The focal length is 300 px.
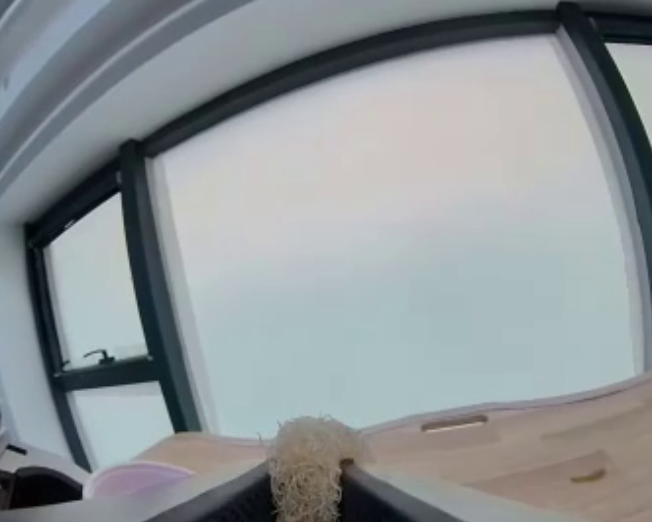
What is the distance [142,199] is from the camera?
1.00 meters

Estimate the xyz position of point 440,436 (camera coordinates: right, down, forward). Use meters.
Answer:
(0.194, 0.284, 0.417)

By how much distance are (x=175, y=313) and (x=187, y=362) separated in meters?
0.19

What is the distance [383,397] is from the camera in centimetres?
84.2

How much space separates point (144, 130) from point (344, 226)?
2.748 ft

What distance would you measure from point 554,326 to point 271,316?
2.895 feet

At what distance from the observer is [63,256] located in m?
1.17

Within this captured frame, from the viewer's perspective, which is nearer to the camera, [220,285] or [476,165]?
[476,165]

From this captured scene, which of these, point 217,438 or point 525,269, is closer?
point 217,438

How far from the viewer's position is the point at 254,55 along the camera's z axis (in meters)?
0.83

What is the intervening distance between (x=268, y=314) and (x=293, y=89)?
2.516 feet

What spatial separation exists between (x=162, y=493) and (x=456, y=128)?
101.8cm

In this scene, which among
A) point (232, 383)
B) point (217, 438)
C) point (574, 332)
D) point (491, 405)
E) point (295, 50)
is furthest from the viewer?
point (232, 383)

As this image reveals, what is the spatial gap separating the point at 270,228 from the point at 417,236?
459mm

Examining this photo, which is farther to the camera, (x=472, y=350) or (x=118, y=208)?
(x=118, y=208)

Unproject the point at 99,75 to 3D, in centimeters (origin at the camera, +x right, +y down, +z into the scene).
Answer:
(-72.4, -64.0, 76.4)

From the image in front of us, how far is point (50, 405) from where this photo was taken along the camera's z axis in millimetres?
1025

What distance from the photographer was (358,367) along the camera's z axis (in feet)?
2.84

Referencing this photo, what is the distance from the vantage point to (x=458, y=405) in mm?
791

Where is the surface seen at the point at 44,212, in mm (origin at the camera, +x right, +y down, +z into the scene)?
(-1411, -300, 1155)

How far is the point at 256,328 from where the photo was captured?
0.95 metres

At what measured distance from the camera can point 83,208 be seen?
42.56 inches

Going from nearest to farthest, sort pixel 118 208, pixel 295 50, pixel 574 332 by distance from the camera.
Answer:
1. pixel 574 332
2. pixel 295 50
3. pixel 118 208
